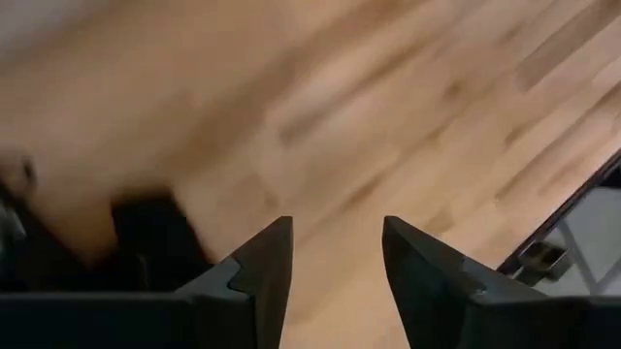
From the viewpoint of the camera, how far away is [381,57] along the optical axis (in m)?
0.368

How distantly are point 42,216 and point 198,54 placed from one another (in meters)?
0.210

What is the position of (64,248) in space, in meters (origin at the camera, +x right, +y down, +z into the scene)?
(-0.232, 0.067, 0.290)

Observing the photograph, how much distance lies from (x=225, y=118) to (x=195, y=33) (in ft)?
0.285

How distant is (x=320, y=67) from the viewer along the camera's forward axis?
1.142 feet

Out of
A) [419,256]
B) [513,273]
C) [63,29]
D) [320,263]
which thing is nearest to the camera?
[419,256]

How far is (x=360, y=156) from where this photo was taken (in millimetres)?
373

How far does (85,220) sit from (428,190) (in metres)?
0.383

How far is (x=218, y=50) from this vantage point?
315 millimetres

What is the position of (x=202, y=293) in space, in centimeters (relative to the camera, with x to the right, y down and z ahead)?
(-2.1, 2.2, 5.8)

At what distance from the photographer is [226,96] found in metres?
0.322

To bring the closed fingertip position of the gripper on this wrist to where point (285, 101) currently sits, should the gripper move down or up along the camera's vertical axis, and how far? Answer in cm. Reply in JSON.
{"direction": "up", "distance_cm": 10.2}

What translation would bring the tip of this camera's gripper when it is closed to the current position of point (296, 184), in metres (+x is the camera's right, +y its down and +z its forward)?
(-0.028, -0.011, 0.245)

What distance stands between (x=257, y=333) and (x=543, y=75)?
543 mm

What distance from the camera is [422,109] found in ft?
1.284

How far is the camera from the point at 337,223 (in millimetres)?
374

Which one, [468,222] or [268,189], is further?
[468,222]

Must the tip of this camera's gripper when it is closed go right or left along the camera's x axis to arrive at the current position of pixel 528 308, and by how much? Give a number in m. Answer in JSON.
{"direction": "right", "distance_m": 0.021}

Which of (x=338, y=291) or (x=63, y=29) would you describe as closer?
(x=63, y=29)

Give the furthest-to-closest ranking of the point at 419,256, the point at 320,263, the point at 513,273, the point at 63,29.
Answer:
the point at 513,273 → the point at 320,263 → the point at 63,29 → the point at 419,256

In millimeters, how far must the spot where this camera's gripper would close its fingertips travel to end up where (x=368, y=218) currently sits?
283

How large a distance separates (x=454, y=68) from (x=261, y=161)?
273 mm

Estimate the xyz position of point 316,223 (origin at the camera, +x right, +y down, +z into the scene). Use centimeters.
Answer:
(0.5, 5.3, 36.6)

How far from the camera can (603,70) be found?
478mm

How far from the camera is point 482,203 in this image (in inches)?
17.09

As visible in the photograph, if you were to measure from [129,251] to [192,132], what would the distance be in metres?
0.134

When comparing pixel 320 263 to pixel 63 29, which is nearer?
pixel 63 29
